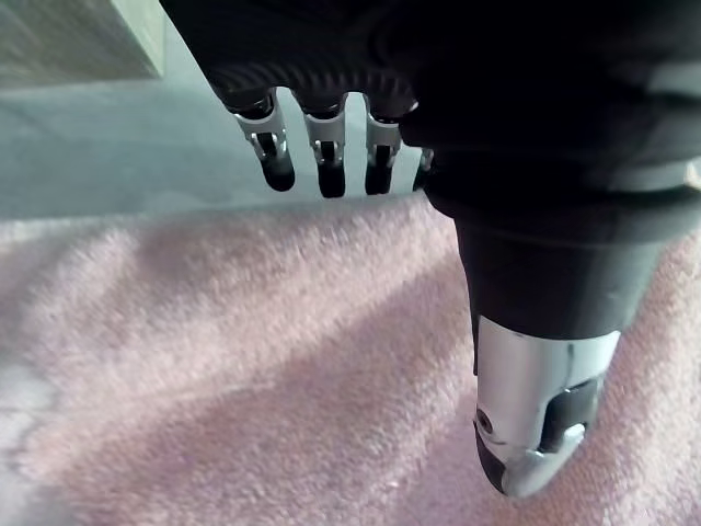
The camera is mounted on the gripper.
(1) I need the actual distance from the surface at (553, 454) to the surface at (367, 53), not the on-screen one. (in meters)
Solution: 0.105 m
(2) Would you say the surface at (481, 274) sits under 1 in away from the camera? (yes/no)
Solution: no
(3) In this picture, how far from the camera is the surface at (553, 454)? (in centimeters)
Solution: 8.8 cm
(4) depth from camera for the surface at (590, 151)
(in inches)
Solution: 1.9 in
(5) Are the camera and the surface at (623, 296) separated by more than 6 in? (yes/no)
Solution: no
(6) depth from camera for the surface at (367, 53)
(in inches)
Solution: 2.5 in
